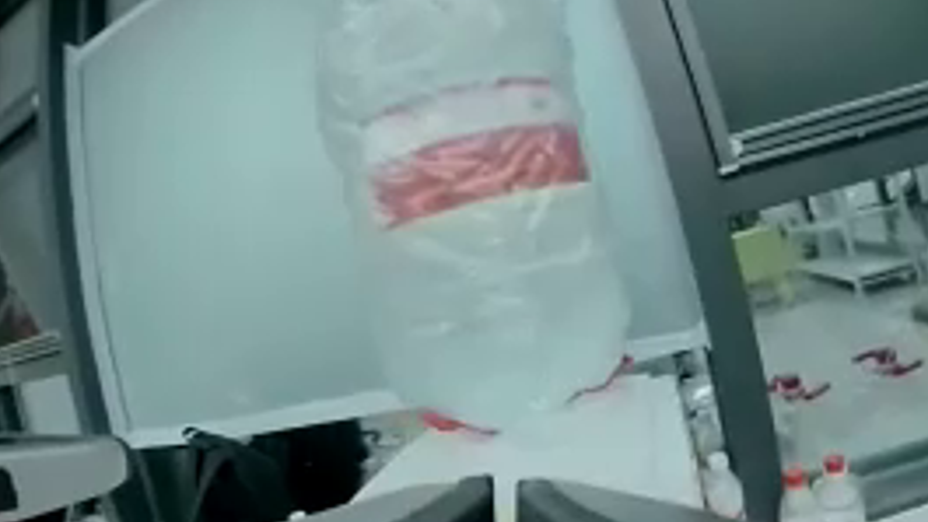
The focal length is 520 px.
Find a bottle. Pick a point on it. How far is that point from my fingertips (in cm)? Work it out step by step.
Where the fingertips would meet: at (462, 466), depth ≈ 10.7 cm
Bottle: at (442, 64), depth ≈ 43.7 cm
Forward = object depth - fingertip depth = 43.7 - 10.7 = 33.0 cm
Right of the fingertips ≈ -3.7 cm
Down from the fingertips ≈ -18.5 cm
Total distance = √(forward² + right² + down²) = √(33.0² + (-3.7)² + (-18.5)²) = 38.0 cm
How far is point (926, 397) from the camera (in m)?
1.15
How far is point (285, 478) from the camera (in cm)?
115.5
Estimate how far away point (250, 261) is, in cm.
122.9
